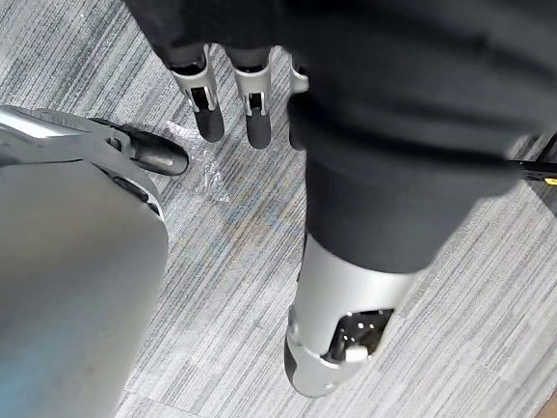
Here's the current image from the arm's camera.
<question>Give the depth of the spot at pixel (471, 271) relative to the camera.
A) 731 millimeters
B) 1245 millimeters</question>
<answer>A)</answer>
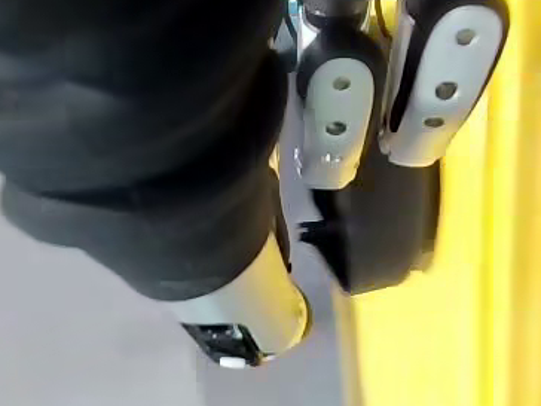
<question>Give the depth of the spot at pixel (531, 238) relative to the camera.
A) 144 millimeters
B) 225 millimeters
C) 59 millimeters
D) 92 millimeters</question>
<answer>B)</answer>
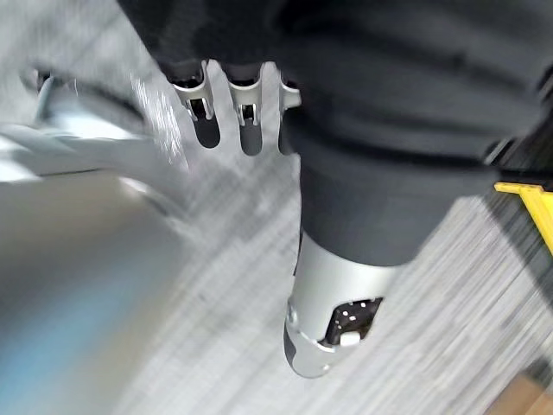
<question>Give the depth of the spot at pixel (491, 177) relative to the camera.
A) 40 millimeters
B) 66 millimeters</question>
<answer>B)</answer>
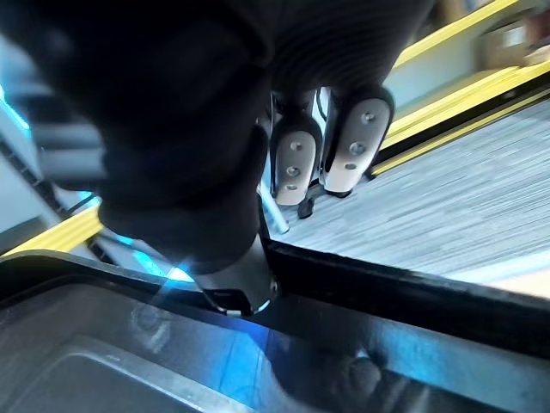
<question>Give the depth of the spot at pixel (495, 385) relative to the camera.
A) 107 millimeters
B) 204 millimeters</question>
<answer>A)</answer>
